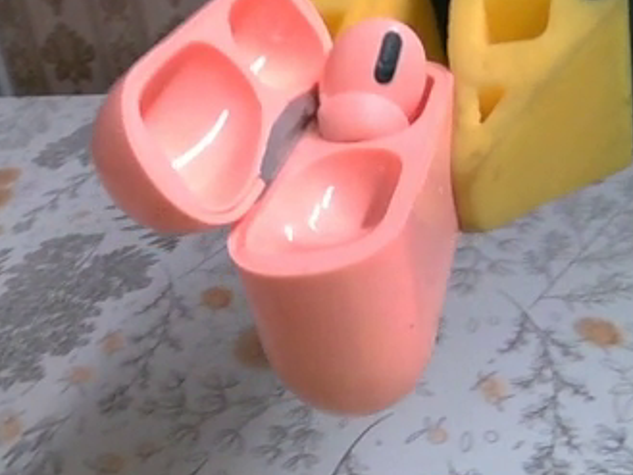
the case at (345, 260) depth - 0.083 m.
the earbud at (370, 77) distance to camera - 0.108 m.
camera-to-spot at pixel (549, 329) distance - 0.396 m.
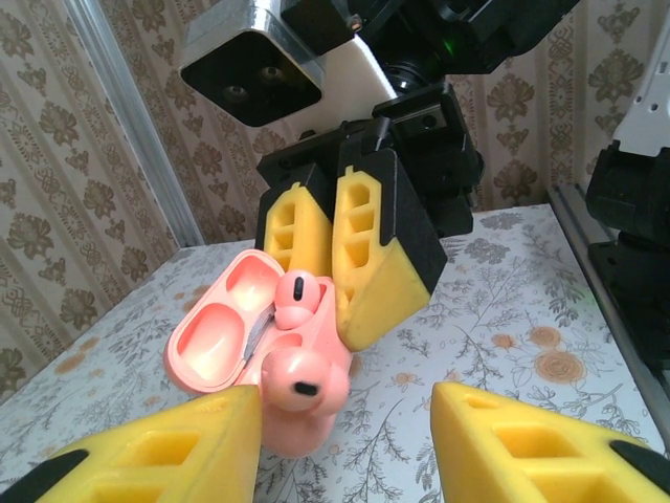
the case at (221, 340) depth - 0.122 m.
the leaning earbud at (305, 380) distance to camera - 0.110 m.
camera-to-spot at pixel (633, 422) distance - 0.297 m.
